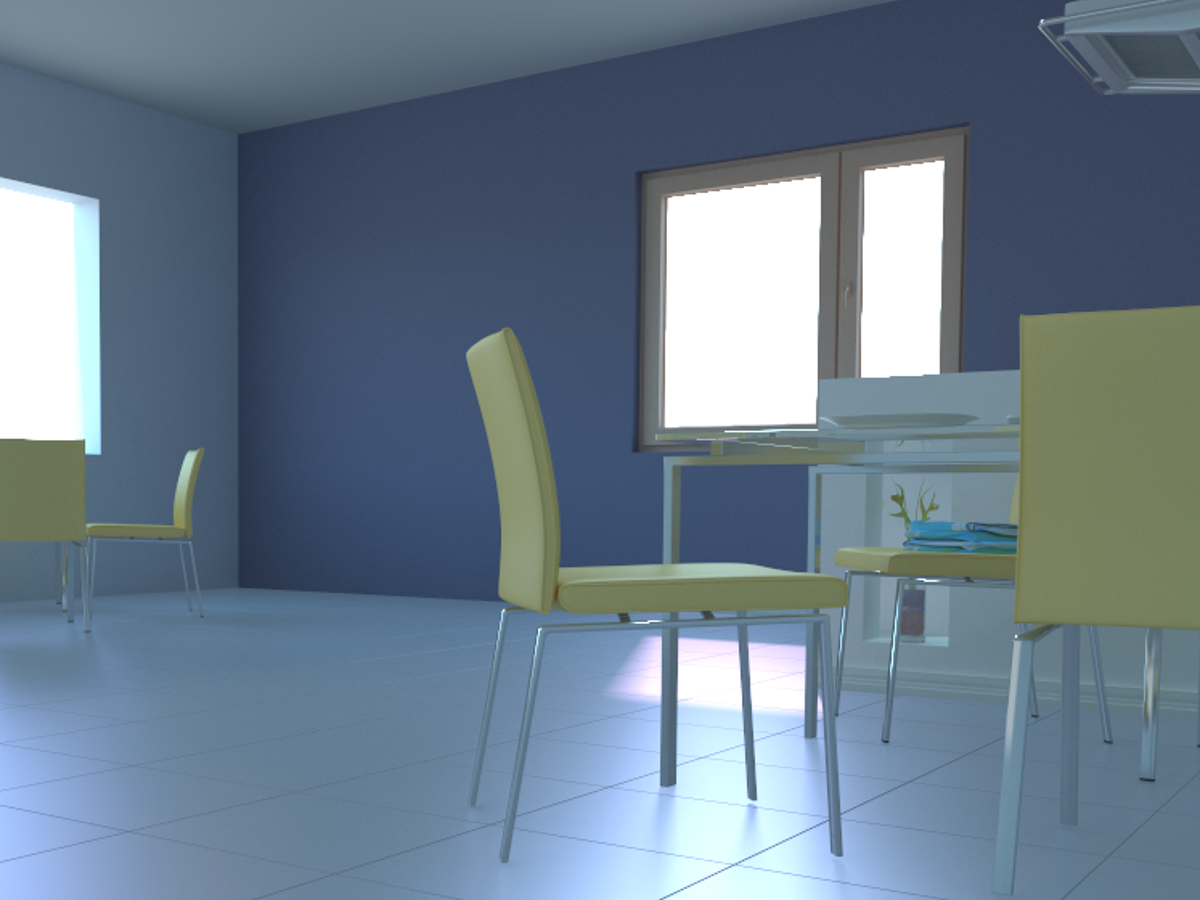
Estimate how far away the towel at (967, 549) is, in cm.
301.5
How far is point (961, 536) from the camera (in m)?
3.00
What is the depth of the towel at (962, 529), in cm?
300.8
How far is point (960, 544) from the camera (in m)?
3.00
